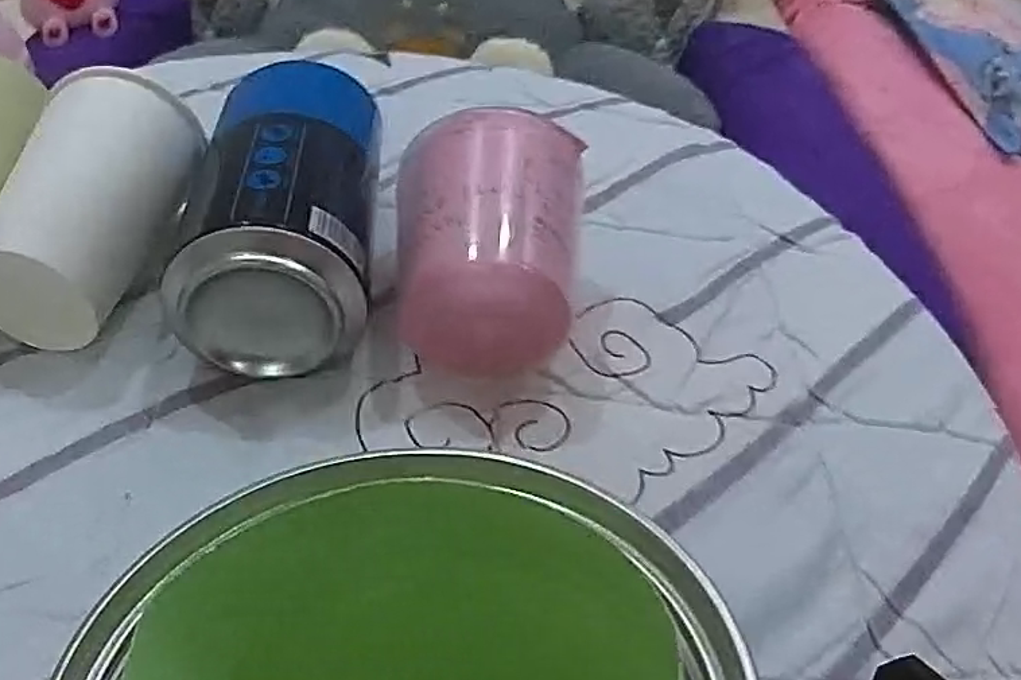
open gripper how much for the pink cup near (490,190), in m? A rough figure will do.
I'd say 0.05 m.
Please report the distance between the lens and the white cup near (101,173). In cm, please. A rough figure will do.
25 cm from the camera.
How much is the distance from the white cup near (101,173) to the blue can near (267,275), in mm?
It's about 79 mm.
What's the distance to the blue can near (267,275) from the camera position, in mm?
Roughly 229 mm.
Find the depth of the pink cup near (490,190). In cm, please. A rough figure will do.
Approximately 24 cm.
